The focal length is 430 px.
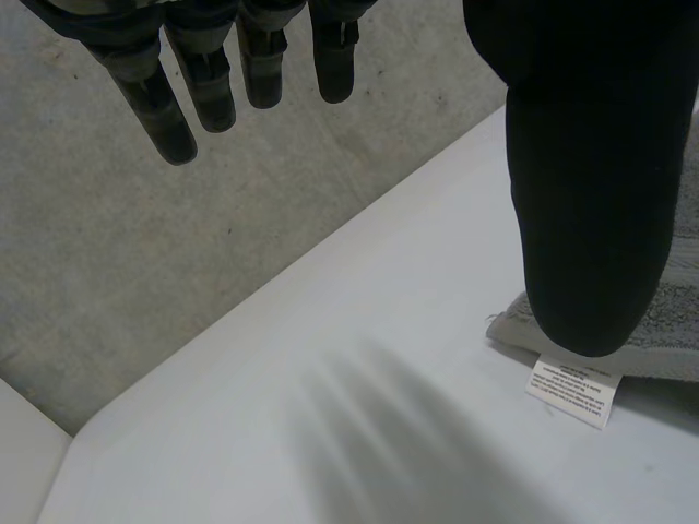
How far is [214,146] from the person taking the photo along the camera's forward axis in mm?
616

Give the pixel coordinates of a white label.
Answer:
(573, 394)

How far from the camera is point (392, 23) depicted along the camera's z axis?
0.680 metres

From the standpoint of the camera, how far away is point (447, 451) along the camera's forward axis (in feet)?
0.740

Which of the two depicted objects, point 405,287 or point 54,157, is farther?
point 54,157

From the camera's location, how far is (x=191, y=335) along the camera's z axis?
645 millimetres

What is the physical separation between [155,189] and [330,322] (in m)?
0.347

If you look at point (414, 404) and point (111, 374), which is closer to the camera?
point (414, 404)

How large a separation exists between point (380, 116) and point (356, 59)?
94 millimetres

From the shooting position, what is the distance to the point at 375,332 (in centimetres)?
36.4

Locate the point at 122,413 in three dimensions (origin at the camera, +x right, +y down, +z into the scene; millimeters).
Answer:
(-292, 189, 545)

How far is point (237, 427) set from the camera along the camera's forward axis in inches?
14.15

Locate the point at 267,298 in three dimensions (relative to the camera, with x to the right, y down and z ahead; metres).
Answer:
(-0.117, 0.046, 0.604)

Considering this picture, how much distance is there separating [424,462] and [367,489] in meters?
0.035

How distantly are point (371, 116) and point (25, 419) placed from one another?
0.643m

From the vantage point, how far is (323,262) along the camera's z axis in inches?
23.53

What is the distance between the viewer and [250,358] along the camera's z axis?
1.514 ft

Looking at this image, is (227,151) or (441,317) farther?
(227,151)
